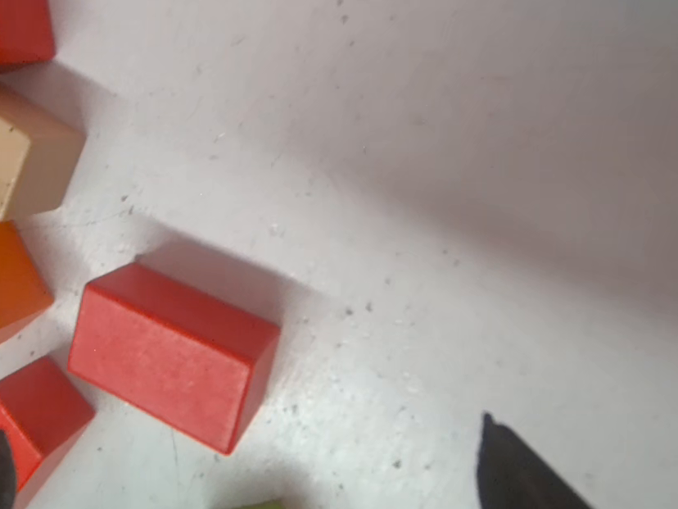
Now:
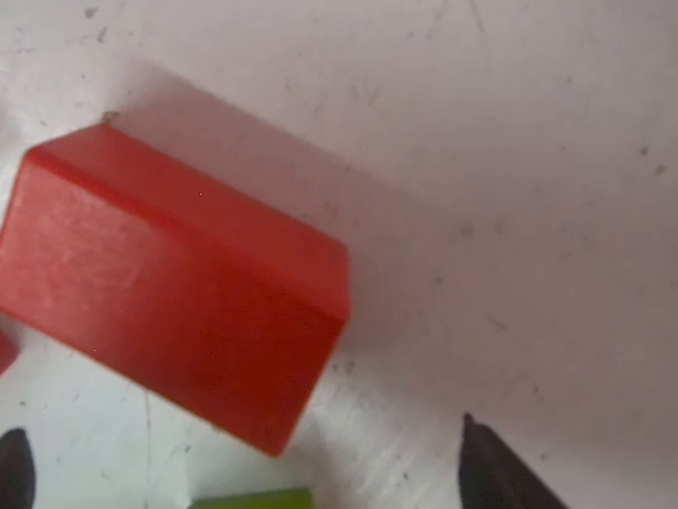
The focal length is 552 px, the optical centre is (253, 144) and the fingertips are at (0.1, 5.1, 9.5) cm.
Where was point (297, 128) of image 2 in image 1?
[242, 254]
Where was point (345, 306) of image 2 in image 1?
[277, 361]
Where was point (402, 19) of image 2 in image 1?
[292, 185]
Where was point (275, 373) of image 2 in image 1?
[231, 403]
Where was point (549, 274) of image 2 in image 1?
[405, 336]
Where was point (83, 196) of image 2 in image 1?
[116, 305]
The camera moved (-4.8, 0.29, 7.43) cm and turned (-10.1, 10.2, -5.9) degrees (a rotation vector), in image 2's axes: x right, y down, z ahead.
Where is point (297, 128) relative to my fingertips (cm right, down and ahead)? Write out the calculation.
Match in image 1: (242, 254)
Lens distortion: small
With the camera's turn undone = (242, 254) rotated by (10.1, -10.2, 5.9) degrees = (137, 150)
Parallax in x = 137 − 297 = -160 px
Pixels from centre = 137 − 253 = -116 px
Depth = (focal length × move right − pixels from centre × move ahead) ÷ parallax = (552 × (-4.8) − (-116) × 7.43) ÷ (-160) = (-2649.6 − (-861.88)) ÷ (-160) = -1787.72 ÷ (-160) = 11.2 cm
Right of the camera = (x − centre x) × depth ÷ focal length = (297 − 253) × 11.2 ÷ 552 = 0.9 cm
Down from the camera = (y − centre y) × depth ÷ focal length = (128 − 144) × 11.2 ÷ 552 = -0.3 cm
From the fingertips = (right, down, depth) − fingertips = (0.9, -0.3, 11.2) − (0.1, 5.1, 9.5) = (0.8, -5.4, 1.7) cm
Would closing now pinch that exact spot? no
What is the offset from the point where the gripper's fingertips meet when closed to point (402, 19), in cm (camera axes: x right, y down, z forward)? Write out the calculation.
Match in image 1: (292, 185)
Lens distortion: small
With the camera's turn undone = (292, 185) rotated by (10.1, -10.2, 5.9) degrees = (194, 86)
Parallax in x = 194 − 402 = -208 px
Pixels from centre = 194 − 253 = -59 px
Depth = (focal length × move right − pixels from centre × move ahead) ÷ parallax = (552 × (-4.8) − (-59) × 7.43) ÷ (-208) = (-2649.6 − (-438.37)) ÷ (-208) = -2211.23 ÷ (-208) = 10.6 cm
Right of the camera ≈ 2.9 cm
Down from the camera ≈ -2.2 cm
From the fingertips = (right, down, depth) − fingertips = (2.9, -2.2, 10.6) − (0.1, 5.1, 9.5) = (2.8, -7.3, 1.1) cm
Would closing now pinch that exact spot? no
